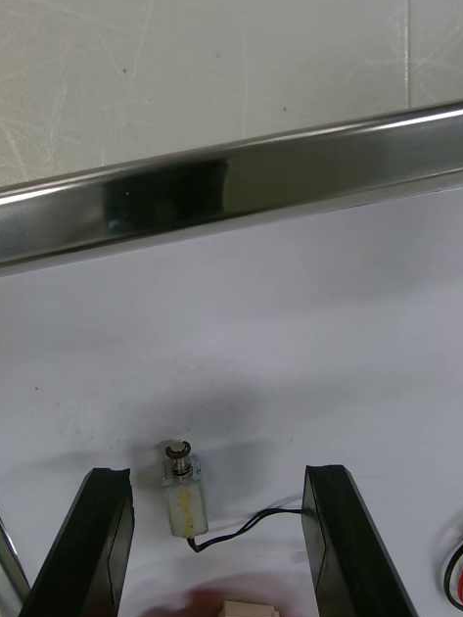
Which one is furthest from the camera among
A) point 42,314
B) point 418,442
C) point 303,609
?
point 303,609

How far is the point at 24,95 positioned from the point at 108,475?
0.09 metres

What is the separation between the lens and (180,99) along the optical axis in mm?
85

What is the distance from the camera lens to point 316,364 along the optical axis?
11.2 centimetres

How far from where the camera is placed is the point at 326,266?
0.10 metres

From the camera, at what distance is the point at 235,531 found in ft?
0.42

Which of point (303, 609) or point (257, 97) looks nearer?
point (257, 97)

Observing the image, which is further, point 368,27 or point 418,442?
point 418,442

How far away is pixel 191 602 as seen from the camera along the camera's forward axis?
0.451 ft

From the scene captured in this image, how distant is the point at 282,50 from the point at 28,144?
0.200ft

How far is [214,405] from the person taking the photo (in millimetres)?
111

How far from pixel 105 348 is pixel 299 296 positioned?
0.05 meters

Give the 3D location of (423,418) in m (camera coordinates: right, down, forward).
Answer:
(0.062, 0.036, 0.126)

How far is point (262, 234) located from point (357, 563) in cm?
7.1

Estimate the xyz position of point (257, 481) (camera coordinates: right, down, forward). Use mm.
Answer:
(8, 55, 123)

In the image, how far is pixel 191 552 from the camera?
129mm

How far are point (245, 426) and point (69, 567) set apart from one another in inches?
2.25

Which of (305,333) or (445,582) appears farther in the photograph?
(445,582)

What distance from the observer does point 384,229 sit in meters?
0.10

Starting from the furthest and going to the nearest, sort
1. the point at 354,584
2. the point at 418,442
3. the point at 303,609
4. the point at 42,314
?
the point at 303,609 > the point at 418,442 > the point at 42,314 > the point at 354,584

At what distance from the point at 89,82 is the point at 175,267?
0.147 ft

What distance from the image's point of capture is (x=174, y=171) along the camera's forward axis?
0.06 meters

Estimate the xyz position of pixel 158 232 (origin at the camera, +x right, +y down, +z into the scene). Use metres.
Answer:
(-0.012, -0.013, 0.065)
